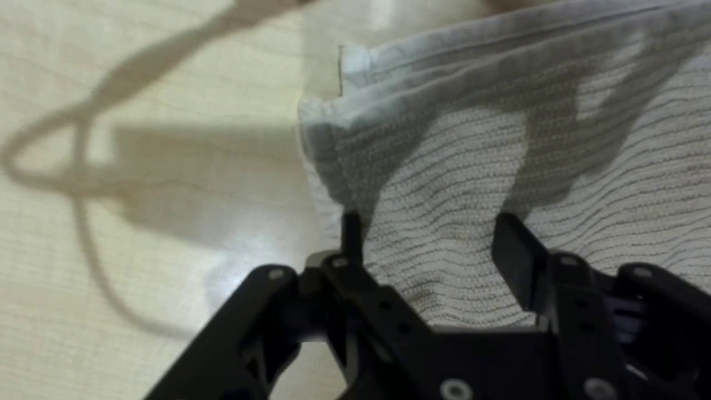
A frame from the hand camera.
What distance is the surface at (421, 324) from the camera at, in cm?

8.9 centimetres.

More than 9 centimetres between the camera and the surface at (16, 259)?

Yep.

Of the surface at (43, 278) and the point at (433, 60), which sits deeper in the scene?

The surface at (43, 278).

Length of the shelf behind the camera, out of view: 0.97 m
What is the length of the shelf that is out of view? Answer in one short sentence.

The shelf is 0.97 m long.

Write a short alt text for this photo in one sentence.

Black gripper fingers reach over a folded, ribbed pale cloth on a light wooden surface.

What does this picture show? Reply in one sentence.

It shows a close-up of a black robotic gripper above a folded whitish ribbed cloth on a light wood-grain surface, with shadows falling across both.

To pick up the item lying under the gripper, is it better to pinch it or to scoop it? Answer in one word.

Pinch

